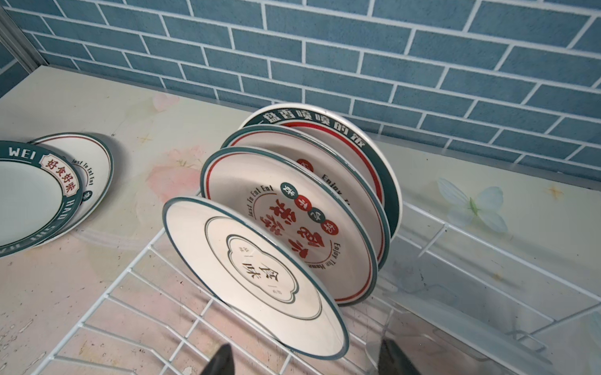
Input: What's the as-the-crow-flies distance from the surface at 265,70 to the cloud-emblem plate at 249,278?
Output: around 0.364 m
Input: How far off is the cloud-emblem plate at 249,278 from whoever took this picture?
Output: around 0.267 m
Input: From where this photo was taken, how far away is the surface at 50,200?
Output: around 0.424 m
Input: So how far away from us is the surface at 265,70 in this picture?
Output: around 0.497 m
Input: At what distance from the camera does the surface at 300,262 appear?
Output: around 0.199 m
